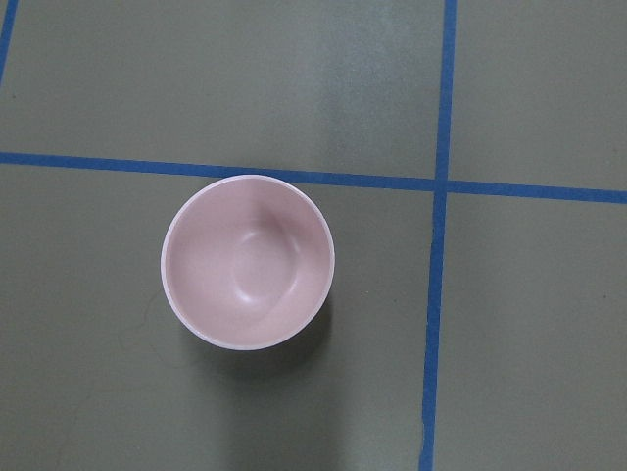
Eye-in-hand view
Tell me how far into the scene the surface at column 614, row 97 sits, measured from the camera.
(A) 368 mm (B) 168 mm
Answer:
A
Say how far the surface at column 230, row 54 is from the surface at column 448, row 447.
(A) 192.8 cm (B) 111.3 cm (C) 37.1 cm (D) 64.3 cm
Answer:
C
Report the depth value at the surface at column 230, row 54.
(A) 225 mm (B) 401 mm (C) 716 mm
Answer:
B
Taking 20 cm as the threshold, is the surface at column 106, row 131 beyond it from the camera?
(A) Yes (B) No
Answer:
A
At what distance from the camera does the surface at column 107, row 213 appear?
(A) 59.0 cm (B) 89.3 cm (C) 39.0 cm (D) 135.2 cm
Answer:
C
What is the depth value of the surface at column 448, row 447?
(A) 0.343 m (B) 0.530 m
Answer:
A
